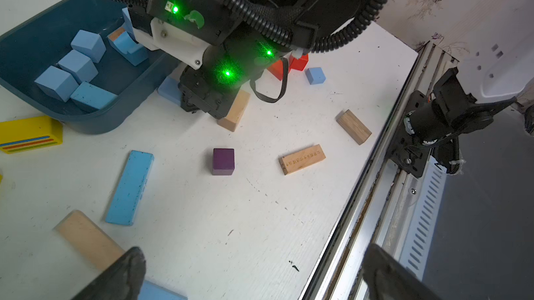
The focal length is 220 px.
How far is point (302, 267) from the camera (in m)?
0.30
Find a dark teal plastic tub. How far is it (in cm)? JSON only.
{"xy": [30, 48], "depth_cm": 29.8}
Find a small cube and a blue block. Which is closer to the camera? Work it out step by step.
Small cube: at (87, 42), depth ≈ 33.6 cm
Blue block: at (131, 186), depth ≈ 28.2 cm
Depths: 28.2 < 33.6
Answer: blue block
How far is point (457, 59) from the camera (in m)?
0.60
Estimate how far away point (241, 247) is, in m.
0.29
